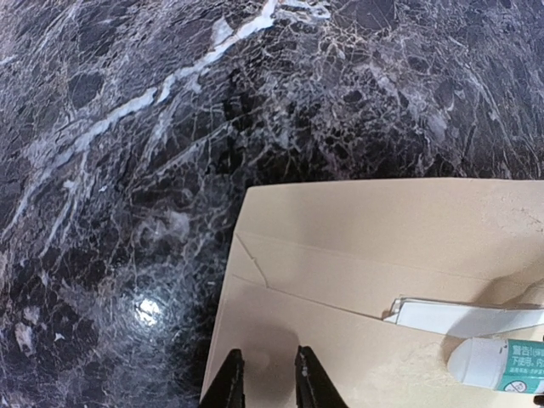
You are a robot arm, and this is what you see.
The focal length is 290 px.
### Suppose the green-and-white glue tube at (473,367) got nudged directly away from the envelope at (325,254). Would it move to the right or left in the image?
Right.

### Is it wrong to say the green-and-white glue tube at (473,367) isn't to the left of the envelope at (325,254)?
No.

